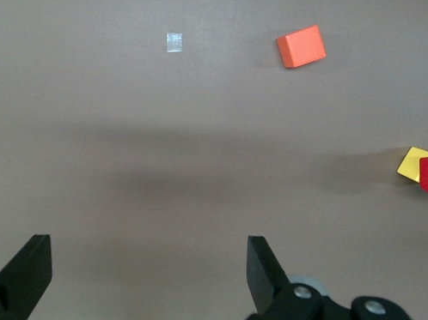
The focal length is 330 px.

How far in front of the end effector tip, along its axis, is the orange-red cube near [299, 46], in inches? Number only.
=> 13.1
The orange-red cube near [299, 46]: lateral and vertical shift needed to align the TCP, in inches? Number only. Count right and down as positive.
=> 7.8, -5.4
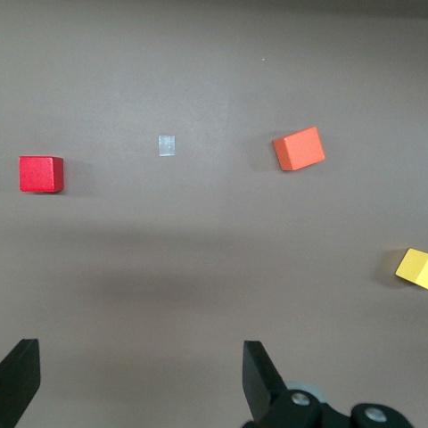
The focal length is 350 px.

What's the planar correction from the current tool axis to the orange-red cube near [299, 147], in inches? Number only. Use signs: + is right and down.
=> 7.9, -5.2
